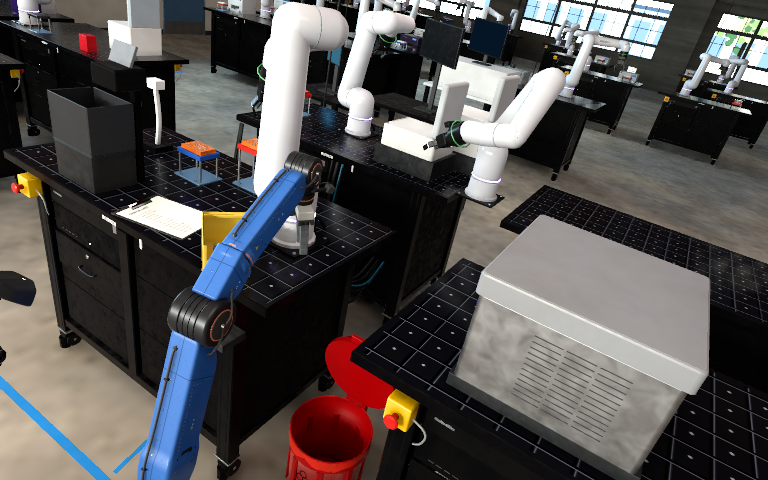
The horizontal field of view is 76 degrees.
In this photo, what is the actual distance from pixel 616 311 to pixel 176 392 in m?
1.043

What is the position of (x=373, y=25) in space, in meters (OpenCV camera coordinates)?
(-0.061, -1.247, 2.860)

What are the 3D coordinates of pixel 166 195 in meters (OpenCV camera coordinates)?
(-0.894, -0.183, 2.022)

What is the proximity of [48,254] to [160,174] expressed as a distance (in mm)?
673

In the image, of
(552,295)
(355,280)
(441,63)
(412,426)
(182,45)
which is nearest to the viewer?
(552,295)

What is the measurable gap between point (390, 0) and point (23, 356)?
241.25 inches

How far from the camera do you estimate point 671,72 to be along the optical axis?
17.963 metres

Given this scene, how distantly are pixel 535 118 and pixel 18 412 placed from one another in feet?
8.453

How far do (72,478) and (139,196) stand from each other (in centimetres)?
114.5

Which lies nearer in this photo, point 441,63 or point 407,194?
point 407,194

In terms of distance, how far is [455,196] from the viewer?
104.07 inches

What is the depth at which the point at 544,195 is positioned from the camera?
112.90 inches

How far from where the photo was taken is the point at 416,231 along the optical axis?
2.802 metres

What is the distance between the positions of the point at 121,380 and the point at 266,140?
1.575m

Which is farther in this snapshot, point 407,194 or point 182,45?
point 182,45

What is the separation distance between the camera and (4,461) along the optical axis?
1.955 metres

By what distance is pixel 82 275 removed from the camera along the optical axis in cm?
219.7

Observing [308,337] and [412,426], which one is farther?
[308,337]

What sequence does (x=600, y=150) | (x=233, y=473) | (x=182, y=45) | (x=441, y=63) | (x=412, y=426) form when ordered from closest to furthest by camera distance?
(x=412, y=426) < (x=233, y=473) < (x=441, y=63) < (x=600, y=150) < (x=182, y=45)

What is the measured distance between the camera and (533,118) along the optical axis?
81.86 inches

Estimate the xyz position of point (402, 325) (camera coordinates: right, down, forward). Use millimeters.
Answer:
(58, 268, 1543)

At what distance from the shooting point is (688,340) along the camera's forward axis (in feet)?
3.511

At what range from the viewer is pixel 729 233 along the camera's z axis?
5.925 m
